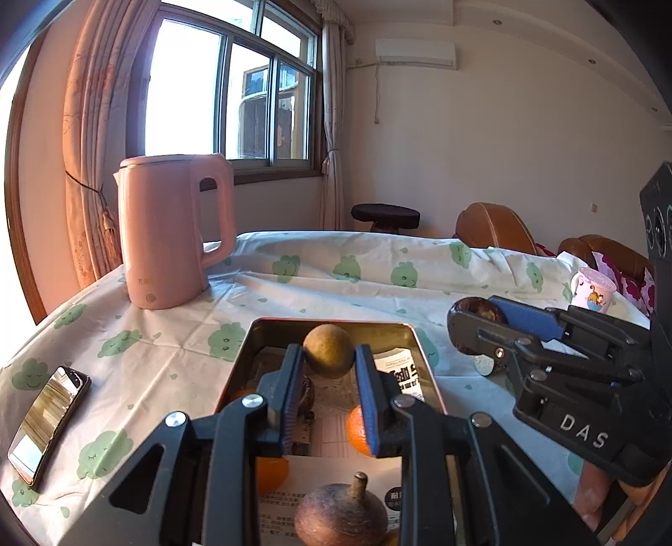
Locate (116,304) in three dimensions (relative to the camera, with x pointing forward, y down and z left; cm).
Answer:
(29.3, 2.6, 32.5)

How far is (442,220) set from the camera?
2.271 metres

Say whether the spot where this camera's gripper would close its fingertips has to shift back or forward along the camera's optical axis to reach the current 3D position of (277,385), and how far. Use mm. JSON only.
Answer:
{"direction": "back", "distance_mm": 44}

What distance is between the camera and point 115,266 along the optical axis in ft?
2.158

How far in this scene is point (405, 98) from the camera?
1.896 m

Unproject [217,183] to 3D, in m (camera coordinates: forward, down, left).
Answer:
(0.312, -0.145, 0.155)

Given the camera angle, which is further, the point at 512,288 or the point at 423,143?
the point at 423,143

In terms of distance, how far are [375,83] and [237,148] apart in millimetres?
1624

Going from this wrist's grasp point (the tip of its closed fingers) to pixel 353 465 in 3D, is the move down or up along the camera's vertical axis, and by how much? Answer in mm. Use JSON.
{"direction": "down", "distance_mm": 88}

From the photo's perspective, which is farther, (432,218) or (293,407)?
(432,218)

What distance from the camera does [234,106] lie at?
122.4 cm

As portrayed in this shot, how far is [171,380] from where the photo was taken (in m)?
0.198

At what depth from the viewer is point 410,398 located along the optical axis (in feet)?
0.255

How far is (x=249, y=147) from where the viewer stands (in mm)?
1482

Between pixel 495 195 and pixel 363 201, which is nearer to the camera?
pixel 495 195

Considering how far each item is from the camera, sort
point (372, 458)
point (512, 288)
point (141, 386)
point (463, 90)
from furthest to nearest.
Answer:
point (463, 90) → point (512, 288) → point (141, 386) → point (372, 458)

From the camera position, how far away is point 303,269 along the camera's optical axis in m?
0.395

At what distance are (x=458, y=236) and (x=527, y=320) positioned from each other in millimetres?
2051

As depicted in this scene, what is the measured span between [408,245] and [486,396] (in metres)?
0.288

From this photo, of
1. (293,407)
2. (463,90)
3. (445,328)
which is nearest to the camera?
(293,407)

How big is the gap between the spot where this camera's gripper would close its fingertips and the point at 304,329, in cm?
10.9

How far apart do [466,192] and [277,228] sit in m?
1.764

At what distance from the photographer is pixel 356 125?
2.185 m

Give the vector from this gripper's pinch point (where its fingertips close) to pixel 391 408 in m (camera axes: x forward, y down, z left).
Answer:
(-0.055, 0.005, -0.021)

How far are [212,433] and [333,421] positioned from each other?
5.37 inches

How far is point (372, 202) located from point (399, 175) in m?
0.396

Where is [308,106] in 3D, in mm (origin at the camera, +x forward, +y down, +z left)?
(1852, -1600, 176)
